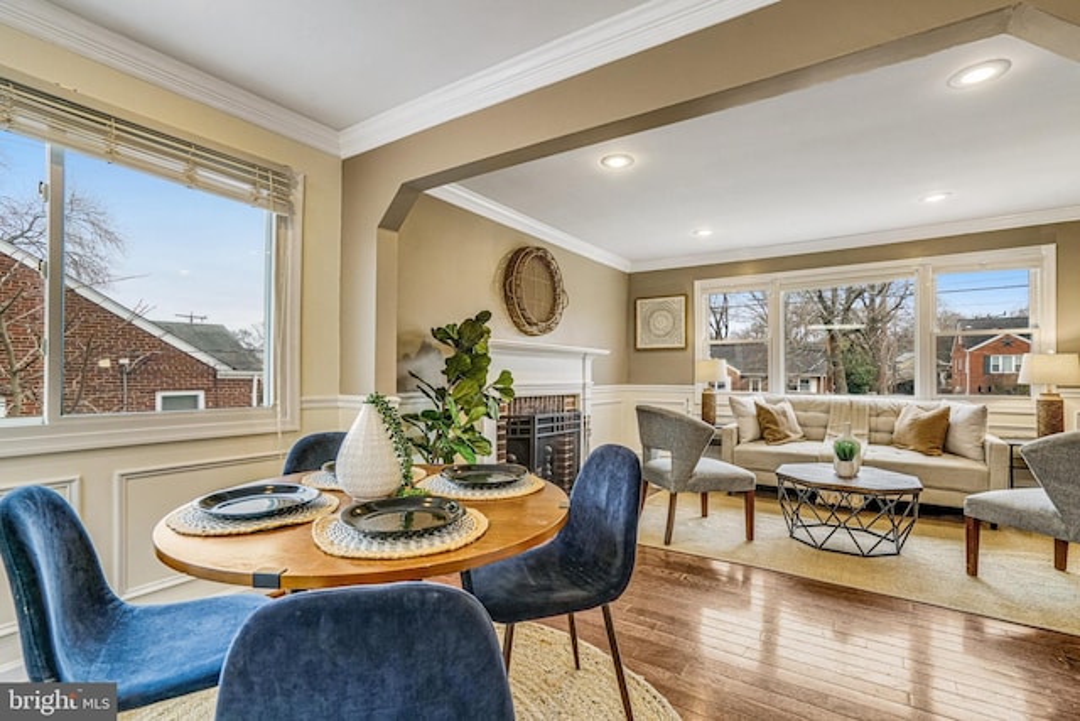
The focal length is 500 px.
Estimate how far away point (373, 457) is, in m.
1.423
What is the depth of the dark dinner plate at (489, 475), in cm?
178.4
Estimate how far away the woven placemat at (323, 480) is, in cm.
173.3
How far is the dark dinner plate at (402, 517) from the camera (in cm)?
131.3
